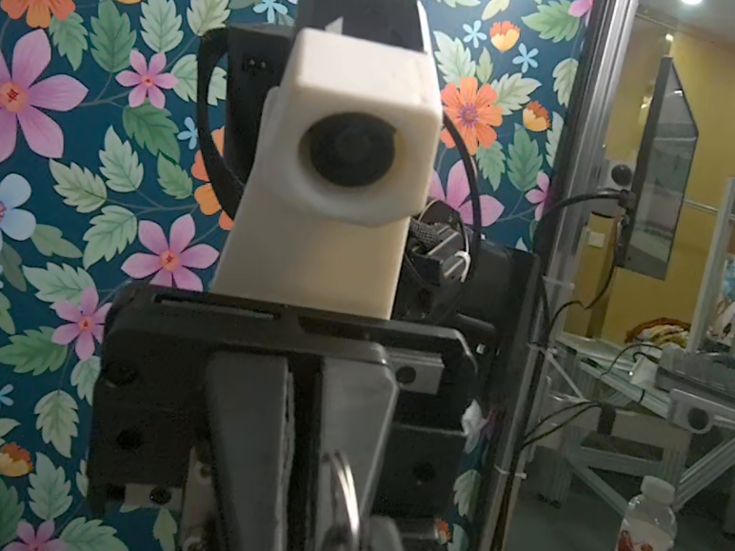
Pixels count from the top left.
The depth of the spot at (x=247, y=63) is 22 centimeters.
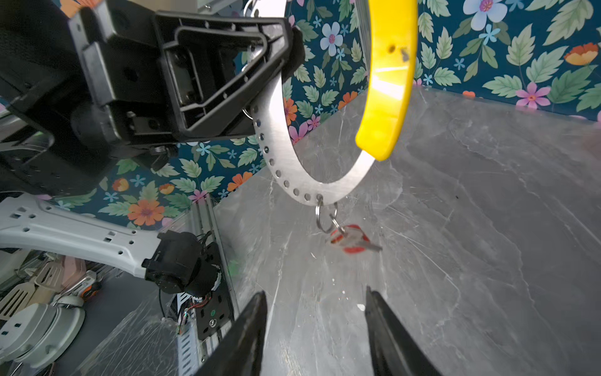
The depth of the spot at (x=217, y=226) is 58 centimeters.
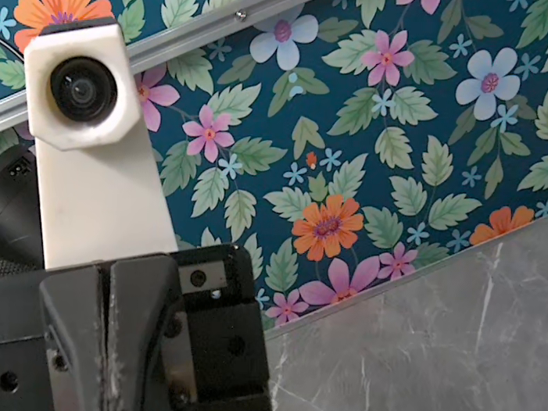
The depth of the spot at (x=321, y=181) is 78 centimeters.
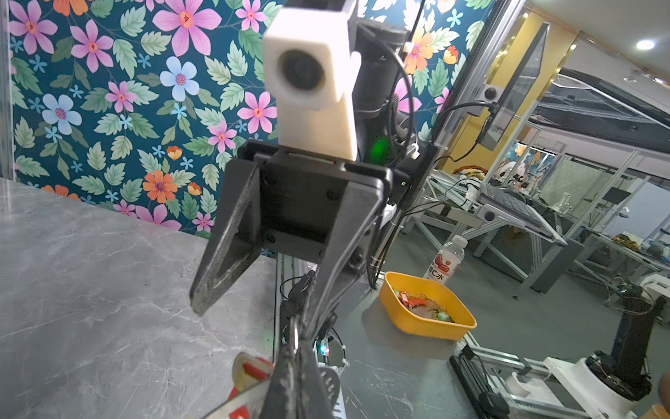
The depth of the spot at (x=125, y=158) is 64 centimeters.
